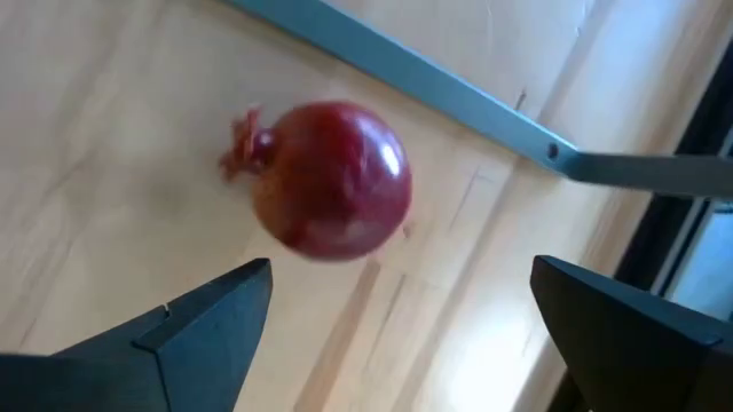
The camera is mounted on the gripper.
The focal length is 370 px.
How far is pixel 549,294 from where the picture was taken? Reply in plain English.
9.8 centimetres from the camera.
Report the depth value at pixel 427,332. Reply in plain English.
Approximately 16.4 centimetres.
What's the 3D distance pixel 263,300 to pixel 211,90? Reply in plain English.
6.7 centimetres or so.
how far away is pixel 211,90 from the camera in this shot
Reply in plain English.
Estimated at 11.5 centimetres.
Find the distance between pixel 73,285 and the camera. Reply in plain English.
Around 11.1 centimetres.
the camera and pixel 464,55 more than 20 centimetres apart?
No.
